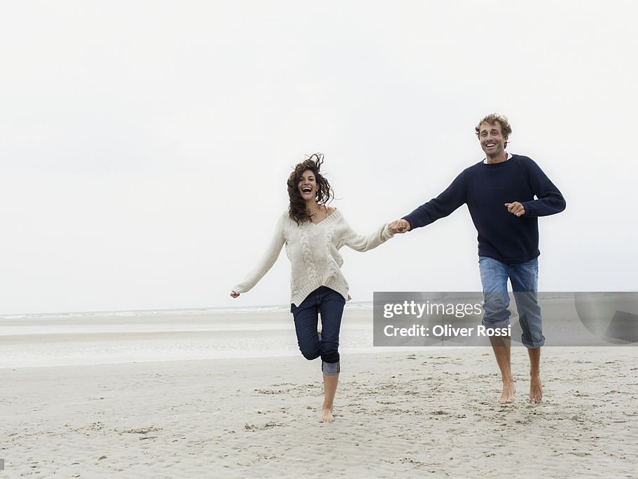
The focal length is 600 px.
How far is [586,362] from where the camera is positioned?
829 centimetres

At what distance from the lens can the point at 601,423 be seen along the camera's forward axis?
14.8 ft

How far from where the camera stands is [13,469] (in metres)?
3.76

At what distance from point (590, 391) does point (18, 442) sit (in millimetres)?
5083

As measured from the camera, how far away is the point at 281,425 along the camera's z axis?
4.70 meters

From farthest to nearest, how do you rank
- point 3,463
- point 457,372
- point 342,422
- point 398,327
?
1. point 398,327
2. point 457,372
3. point 342,422
4. point 3,463

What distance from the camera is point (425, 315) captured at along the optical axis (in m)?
19.9

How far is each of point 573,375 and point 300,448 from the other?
169 inches

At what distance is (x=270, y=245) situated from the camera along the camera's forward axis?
5.15 m

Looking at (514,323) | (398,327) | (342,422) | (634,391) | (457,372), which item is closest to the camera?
(342,422)

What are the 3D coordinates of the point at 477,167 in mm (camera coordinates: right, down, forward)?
(1379, -623, 5273)

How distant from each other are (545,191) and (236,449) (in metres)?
3.18

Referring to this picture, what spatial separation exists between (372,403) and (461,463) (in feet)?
6.66

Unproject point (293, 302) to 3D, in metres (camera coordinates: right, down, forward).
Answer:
(-0.21, 0.52, 4.91)

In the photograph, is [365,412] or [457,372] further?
[457,372]

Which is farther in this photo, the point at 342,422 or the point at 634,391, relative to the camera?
the point at 634,391

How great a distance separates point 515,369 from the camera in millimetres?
7650

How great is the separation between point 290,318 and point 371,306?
1280 centimetres

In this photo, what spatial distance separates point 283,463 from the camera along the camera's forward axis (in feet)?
12.0

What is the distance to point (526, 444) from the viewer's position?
3.93m

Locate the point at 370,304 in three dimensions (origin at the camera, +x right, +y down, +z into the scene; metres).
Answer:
(3.74, 4.66, 43.52)

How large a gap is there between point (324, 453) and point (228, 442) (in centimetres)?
74

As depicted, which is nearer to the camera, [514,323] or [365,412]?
[365,412]
